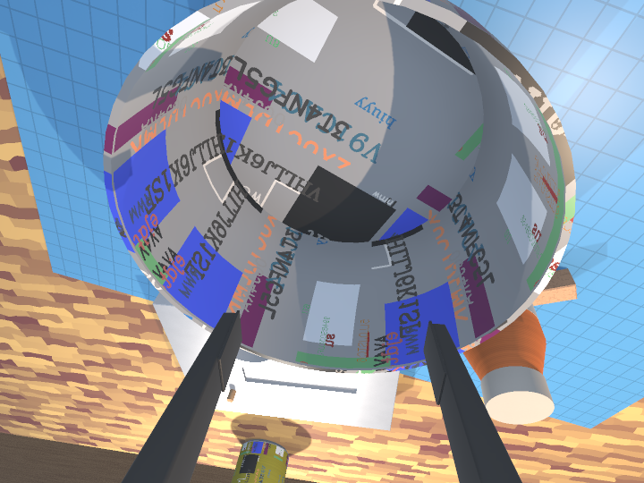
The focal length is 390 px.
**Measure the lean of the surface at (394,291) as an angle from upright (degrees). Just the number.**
5

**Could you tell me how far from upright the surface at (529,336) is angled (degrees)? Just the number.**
20

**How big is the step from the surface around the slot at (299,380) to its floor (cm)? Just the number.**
0.3

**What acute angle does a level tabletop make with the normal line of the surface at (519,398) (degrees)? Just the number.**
90

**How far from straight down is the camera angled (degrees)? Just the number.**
40

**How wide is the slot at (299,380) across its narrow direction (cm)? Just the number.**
2.3

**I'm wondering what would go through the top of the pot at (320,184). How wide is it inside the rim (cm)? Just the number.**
17.4

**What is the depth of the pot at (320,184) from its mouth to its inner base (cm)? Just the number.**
9.8

